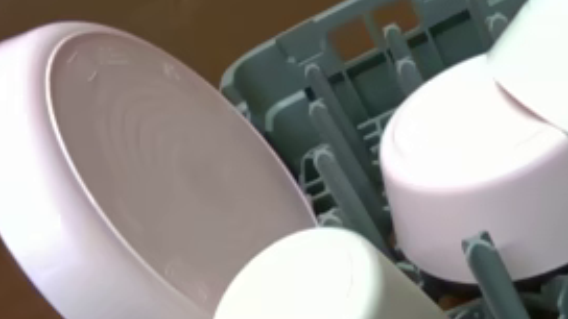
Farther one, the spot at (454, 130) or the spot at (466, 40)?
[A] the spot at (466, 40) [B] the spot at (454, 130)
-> A
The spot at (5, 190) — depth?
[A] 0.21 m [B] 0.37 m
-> A
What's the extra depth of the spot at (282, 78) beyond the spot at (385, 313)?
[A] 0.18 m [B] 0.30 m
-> B
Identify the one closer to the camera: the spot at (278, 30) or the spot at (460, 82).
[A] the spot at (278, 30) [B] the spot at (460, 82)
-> B
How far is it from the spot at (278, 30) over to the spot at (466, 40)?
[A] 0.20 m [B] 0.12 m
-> A
